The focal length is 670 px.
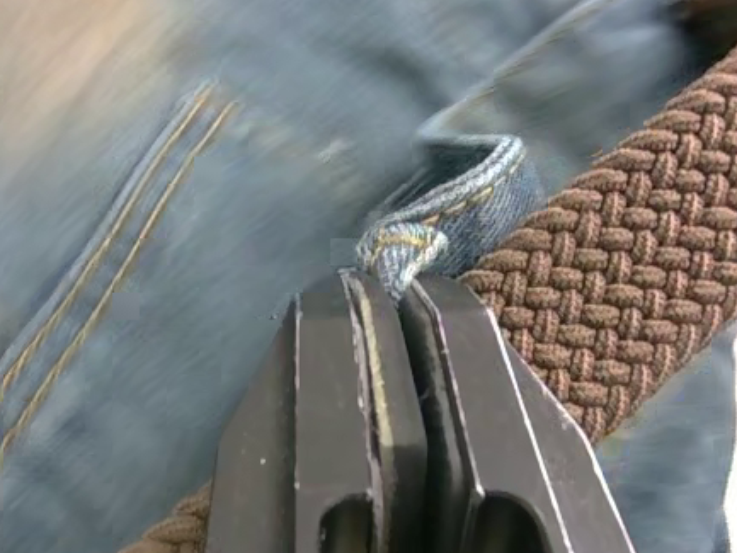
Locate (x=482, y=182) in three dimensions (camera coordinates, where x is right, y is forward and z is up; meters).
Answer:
(0.018, 0.107, 0.015)

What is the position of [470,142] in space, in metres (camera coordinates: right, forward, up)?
(0.019, 0.128, 0.025)

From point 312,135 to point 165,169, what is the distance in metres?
0.032

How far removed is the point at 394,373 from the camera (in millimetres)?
69

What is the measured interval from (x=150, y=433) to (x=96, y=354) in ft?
0.050

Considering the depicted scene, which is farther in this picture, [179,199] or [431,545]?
[179,199]

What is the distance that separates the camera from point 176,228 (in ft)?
0.390

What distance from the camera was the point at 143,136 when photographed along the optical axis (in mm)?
126

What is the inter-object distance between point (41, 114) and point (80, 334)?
0.044 meters

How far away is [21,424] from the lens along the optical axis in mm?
97

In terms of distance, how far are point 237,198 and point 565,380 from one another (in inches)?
2.71

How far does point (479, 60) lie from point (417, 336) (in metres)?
0.099

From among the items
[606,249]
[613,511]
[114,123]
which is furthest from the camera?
[114,123]

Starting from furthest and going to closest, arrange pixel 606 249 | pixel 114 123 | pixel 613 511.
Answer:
1. pixel 114 123
2. pixel 606 249
3. pixel 613 511

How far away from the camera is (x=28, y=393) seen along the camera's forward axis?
0.320 ft

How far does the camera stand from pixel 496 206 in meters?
0.107

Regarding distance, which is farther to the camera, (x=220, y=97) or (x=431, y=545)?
(x=220, y=97)

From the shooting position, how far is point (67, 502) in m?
0.098

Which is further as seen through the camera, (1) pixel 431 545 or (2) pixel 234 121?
(2) pixel 234 121

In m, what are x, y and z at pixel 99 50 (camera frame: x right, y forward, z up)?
(-0.053, 0.130, 0.045)

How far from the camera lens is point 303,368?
0.066m

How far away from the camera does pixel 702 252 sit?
0.318ft

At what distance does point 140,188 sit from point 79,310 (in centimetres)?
2.6
